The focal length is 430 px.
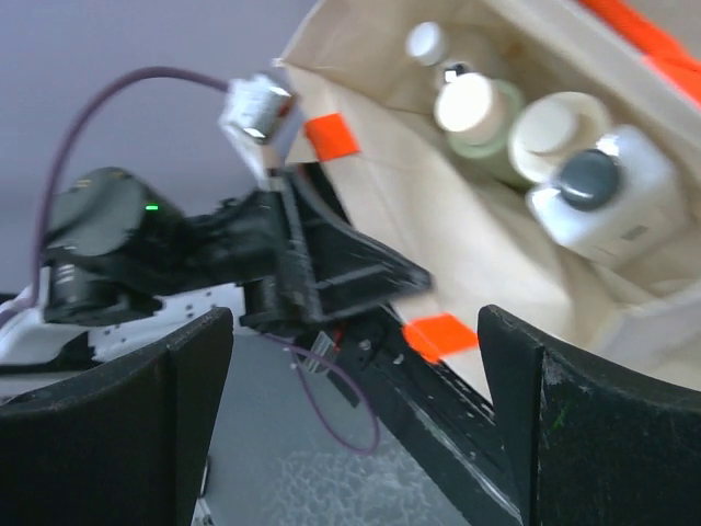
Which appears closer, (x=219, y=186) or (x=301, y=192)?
(x=301, y=192)

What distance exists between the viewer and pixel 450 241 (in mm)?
328

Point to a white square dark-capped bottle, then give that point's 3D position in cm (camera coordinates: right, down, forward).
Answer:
[597,192], at (13.7, -4.4, 24.4)

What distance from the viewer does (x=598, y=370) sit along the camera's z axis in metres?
0.087

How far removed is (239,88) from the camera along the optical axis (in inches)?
11.11

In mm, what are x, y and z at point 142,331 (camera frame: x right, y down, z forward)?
(-244, 71, 485)

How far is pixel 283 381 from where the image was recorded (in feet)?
2.174

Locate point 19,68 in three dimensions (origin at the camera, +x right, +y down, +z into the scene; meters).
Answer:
(-0.387, -0.229, 0.486)

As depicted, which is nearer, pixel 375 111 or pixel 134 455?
pixel 134 455

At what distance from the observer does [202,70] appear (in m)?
0.607

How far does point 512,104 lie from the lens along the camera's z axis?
0.341 meters

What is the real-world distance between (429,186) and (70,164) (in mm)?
502

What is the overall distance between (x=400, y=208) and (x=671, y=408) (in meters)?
0.279

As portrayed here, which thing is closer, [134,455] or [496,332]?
[134,455]

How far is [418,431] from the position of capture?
49.8cm

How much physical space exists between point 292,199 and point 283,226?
0.070 feet

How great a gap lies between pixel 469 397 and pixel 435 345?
0.808ft

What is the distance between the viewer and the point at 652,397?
0.229ft
